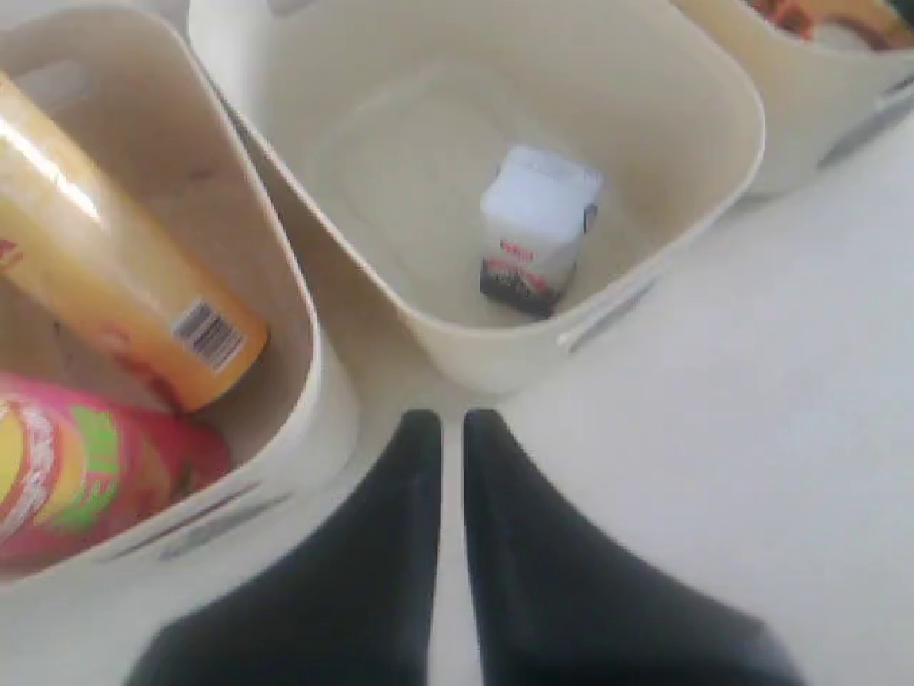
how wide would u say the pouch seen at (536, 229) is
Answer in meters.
Best guess: 0.051 m.
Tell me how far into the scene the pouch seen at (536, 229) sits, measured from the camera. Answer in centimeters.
32.5 cm, roughly.
